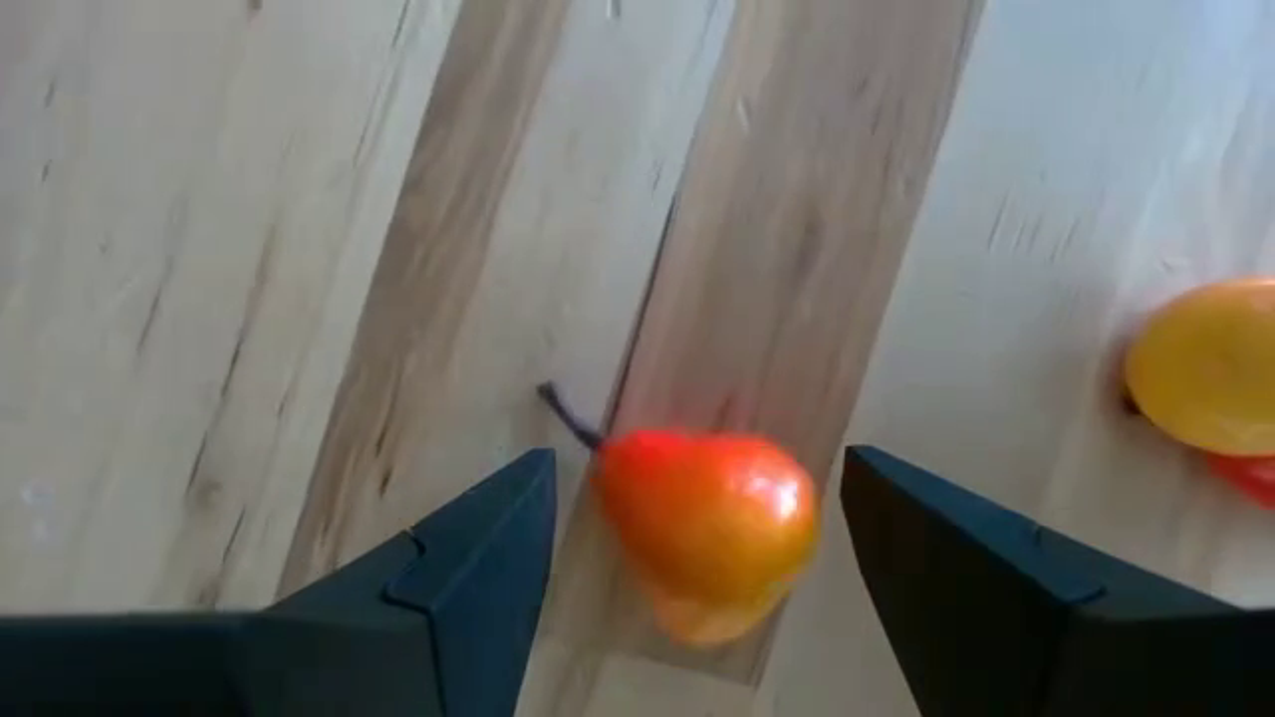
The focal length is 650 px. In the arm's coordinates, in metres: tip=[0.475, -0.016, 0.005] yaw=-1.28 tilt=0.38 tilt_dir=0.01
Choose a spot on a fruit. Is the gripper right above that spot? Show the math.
Fruit: at (1202, 349)
Where the gripper would land: (713, 468)
Offset right in the image ≈ 0.082 m
Offset up in the image ≈ 0.020 m
Image right, in the arm's axes = (cos(yaw), sin(yaw)) = (cos(-1.28), sin(-1.28)) = (0.287, -0.958)
Image up, in the arm's axes = (-sin(yaw), cos(yaw)) = (0.958, 0.287)
Move = offset right × image right + offset up × image up = 0.082 × (0.287, -0.958) + 0.020 × (0.958, 0.287) = (0.043, -0.073) m
New position = tip + move = (0.475, -0.016) + (0.043, -0.073) = (0.518, -0.089) m
Length of the move = √(0.043² + (-0.073)²) = 0.085 m
Lined up (within 0.02 m)? 0.085 ≥ 0.02, so no
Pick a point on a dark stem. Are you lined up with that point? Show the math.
Dark stem: at (586, 435)
Where the gripper would land: (713, 468)
Offset right in the image ≈ -0.021 m
Offset up in the image ≈ 0.005 m
Image right, in the arm's axes = (cos(yaw), sin(yaw)) = (cos(-1.28), sin(-1.28)) = (0.287, -0.958)
Image up, in the arm's axes = (-sin(yaw), cos(yaw)) = (0.958, 0.287)
Move = offset right × image right + offset up × image up = -0.021 × (0.287, -0.958) + 0.005 × (0.958, 0.287) = (-0.001, 0.022) m
New position = tip + move = (0.475, -0.016) + (-0.001, 0.022) = (0.474, 0.006) m
Length of the move = √((-0.001)² + 0.022²) = 0.022 m
Lined up (within 0.02 m)? 0.022 ≥ 0.02, so no
